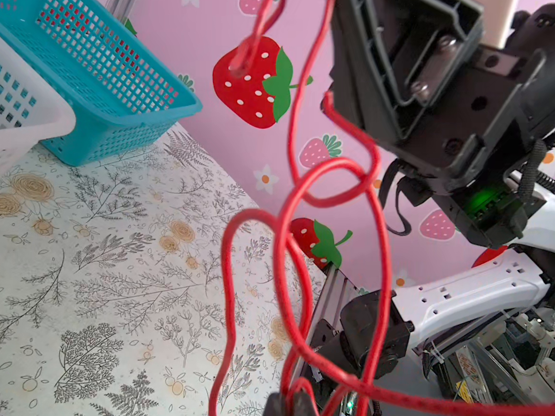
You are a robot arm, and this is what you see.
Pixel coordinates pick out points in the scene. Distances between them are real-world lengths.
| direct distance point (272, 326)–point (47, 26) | 0.61 m |
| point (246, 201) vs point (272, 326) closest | Point (272, 326) |
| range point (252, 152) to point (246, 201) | 0.13 m |
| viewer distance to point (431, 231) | 0.67 m |
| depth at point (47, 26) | 0.58 m |
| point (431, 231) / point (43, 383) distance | 0.66 m |
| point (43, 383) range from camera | 0.26 m |
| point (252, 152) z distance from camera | 0.75 m |
